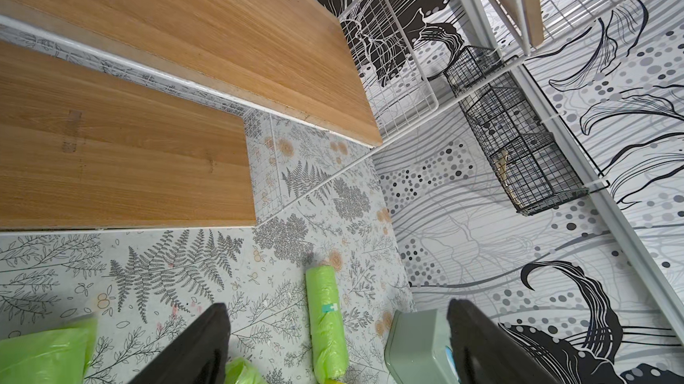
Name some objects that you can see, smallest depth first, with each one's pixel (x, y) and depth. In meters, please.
1. green plastic bag: [330, 354], 0.388 m
2. black wire basket: [526, 159], 0.586 m

